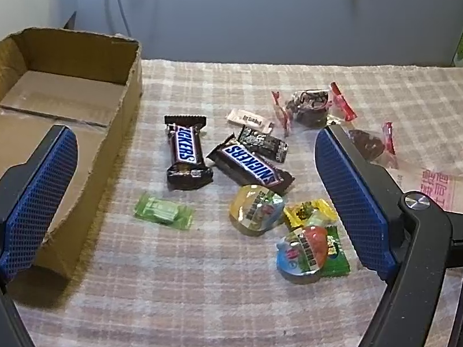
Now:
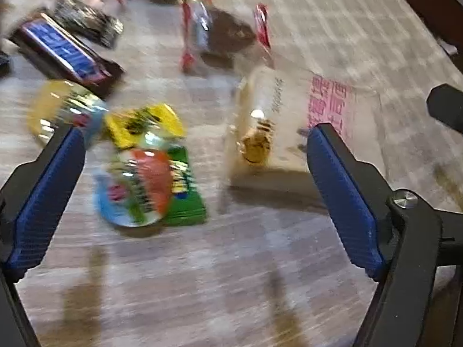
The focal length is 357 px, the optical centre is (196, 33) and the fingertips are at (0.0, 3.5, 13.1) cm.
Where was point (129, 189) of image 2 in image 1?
[300, 251]
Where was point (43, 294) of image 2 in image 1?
[234, 321]
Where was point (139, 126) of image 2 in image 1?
[305, 213]
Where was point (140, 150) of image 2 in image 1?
[307, 227]
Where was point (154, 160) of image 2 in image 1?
[317, 232]
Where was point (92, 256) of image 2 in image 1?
[271, 296]
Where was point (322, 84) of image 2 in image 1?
[429, 175]
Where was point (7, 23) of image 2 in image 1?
[204, 145]
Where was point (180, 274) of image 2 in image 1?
[328, 308]
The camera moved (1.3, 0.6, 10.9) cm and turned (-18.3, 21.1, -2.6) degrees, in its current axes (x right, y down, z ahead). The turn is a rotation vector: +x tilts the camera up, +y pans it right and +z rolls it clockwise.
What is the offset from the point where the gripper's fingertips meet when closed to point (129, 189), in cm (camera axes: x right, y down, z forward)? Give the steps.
Match in image 1: (300, 251)
Lens distortion: too large to triangulate
Depth ≈ 16.3 cm
Right of the camera ≈ -3.3 cm
Down from the camera ≈ 7.8 cm
Offset = (right, down, depth) − fingertips = (-3.3, 7.8, 16.3) − (0.0, 3.5, 13.1) = (-3.3, 4.3, 3.2) cm
Between the fingers? no
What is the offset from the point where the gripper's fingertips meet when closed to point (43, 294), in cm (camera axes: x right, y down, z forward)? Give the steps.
Match in image 1: (234, 321)
Lens distortion: too large to triangulate
Depth ≈ 12.3 cm
Right of the camera ≈ -7.2 cm
Down from the camera ≈ 12.3 cm
Offset = (right, down, depth) − fingertips = (-7.2, 12.3, 12.3) − (0.0, 3.5, 13.1) = (-7.2, 8.8, -0.8) cm
Between the fingers? no
